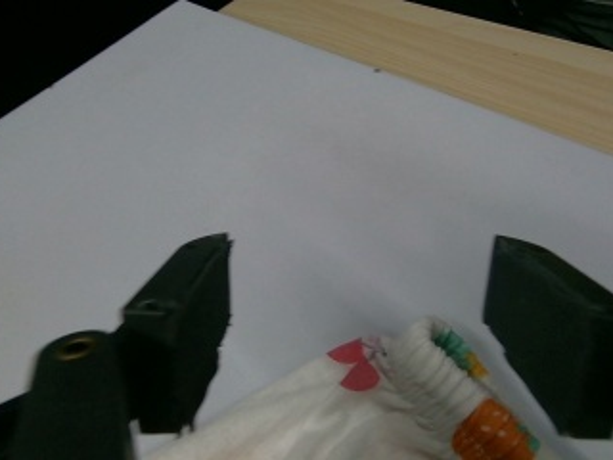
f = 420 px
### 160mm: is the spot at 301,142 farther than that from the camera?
yes

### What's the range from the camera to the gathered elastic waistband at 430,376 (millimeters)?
~114mm

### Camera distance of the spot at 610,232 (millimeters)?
~147mm

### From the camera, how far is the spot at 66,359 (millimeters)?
~62mm

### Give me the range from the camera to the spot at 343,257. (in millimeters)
~167mm

